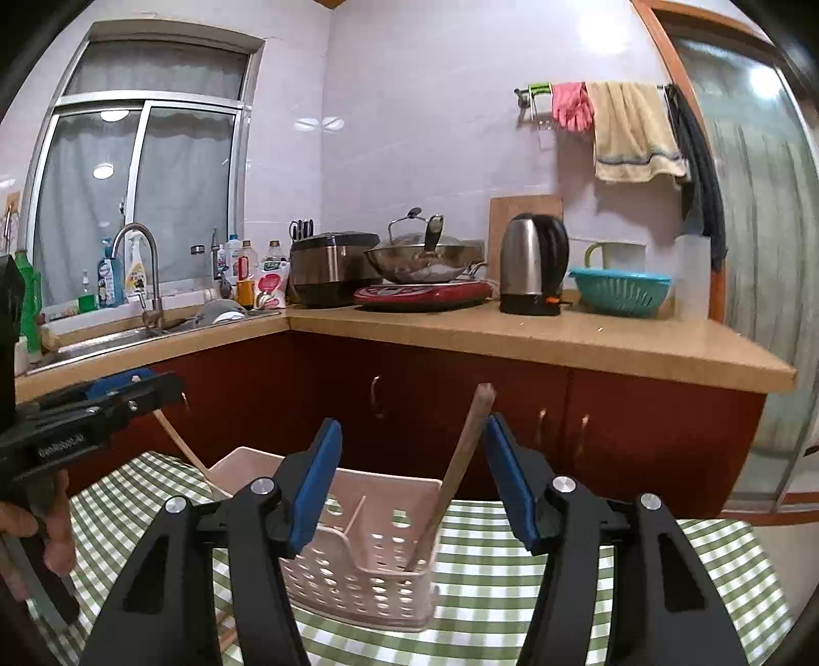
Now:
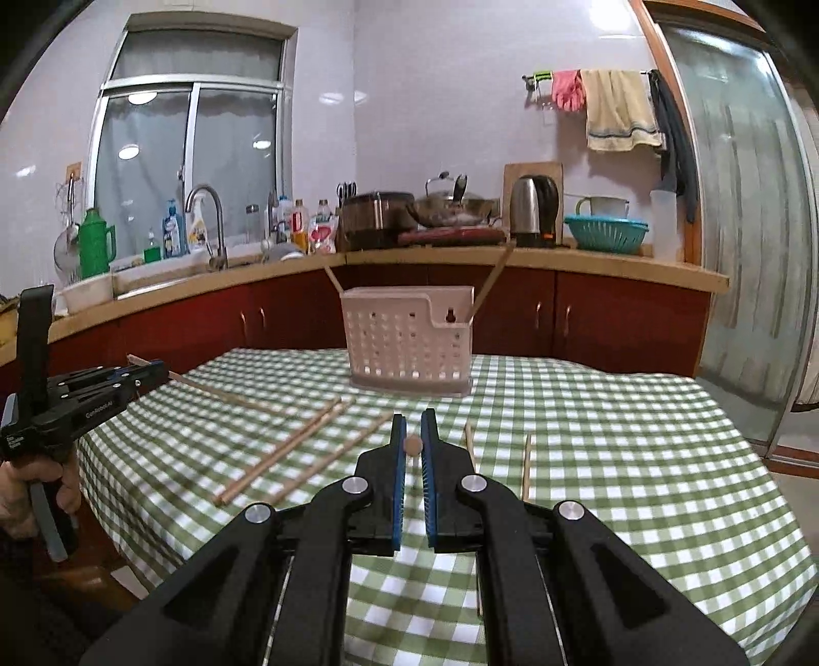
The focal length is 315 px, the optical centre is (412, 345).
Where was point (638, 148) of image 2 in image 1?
[658, 179]
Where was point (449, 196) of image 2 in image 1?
[420, 243]
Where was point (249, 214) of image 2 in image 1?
[194, 255]
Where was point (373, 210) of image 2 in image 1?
[326, 258]
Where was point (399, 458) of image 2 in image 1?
on the gripper
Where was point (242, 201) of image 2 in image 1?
[190, 238]
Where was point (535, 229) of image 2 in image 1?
[535, 290]
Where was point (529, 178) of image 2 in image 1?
[526, 219]
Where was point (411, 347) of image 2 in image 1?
[327, 579]
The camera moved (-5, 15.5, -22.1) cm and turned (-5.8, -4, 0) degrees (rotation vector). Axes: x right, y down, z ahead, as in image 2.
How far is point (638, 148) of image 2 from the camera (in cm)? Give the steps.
Match in image 1: (658, 179)
Lens distortion: too large to triangulate
Depth ≈ 75.0 cm
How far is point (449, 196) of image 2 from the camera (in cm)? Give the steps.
Match in image 1: (420, 243)
Lens distortion: too large to triangulate
Depth ≈ 92.7 cm
